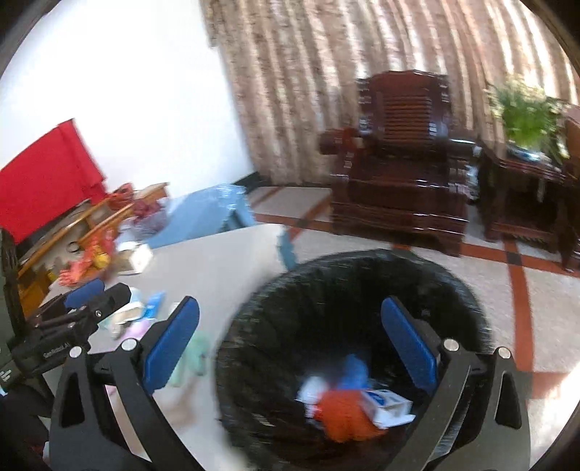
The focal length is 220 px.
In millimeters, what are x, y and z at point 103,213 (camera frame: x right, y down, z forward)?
(-1502, -191, 1299)

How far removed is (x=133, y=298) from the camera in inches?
14.27

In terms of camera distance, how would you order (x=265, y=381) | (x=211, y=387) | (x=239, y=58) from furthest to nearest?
1. (x=239, y=58)
2. (x=265, y=381)
3. (x=211, y=387)

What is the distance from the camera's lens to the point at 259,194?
7.735 feet

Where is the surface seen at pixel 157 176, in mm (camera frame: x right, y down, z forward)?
(-1246, -565, 1755)

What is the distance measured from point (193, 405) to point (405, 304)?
1.100 ft

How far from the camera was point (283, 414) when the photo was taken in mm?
247

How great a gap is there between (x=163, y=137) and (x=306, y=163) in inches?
56.91

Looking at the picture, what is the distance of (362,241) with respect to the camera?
48.65 inches

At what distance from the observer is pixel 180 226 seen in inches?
29.61

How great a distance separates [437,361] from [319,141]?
1.204 metres

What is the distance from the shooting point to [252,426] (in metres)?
0.160

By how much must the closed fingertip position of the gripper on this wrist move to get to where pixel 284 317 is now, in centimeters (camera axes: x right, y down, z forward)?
(-1.1, 9.1, 20.9)

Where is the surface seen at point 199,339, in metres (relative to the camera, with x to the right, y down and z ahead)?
(-0.142, 0.158, 0.298)

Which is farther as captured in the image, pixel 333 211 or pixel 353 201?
pixel 333 211

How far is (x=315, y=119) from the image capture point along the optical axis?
181.2 cm

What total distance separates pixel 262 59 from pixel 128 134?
58.16 inches

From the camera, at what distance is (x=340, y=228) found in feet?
4.363

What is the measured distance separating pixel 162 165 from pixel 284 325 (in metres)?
2.042

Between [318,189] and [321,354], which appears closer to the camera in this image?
[321,354]

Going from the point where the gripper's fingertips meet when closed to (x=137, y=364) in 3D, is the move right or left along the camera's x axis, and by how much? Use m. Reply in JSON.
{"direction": "left", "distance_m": 0.058}

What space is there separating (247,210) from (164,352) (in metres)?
1.165

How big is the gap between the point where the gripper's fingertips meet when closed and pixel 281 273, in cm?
22.2

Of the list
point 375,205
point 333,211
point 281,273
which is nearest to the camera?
point 281,273

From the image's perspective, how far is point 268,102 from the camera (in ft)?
6.429

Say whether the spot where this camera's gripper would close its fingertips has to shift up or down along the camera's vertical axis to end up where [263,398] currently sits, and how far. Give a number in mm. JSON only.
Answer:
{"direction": "down", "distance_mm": 179}

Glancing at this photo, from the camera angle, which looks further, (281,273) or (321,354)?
(321,354)
